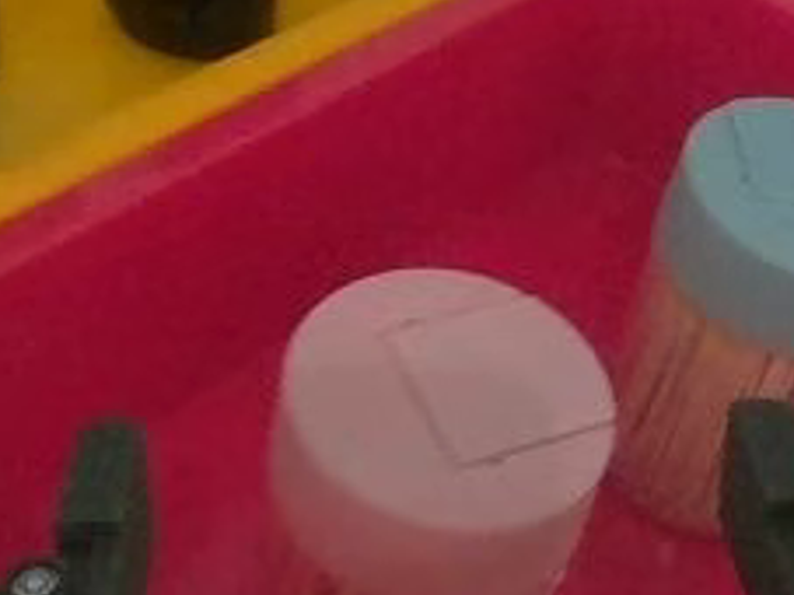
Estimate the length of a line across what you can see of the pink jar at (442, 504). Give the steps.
Real size ≈ 4.5 cm
Endpoints: (273, 502), (588, 507)
Apparent size = √((588 - 273)² + (507 - 502)²) = 315 px
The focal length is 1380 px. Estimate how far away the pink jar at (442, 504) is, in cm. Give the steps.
Depth = focal length × real size / apparent size = 1380 × 4.5 / 315 = 19.7 cm
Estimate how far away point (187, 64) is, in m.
0.371
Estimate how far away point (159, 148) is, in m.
0.250
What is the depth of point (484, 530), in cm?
18.5
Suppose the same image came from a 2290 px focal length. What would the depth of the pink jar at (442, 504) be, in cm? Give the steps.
Depth = focal length × real size / apparent size = 2290 × 4.5 / 315 = 32.7 cm
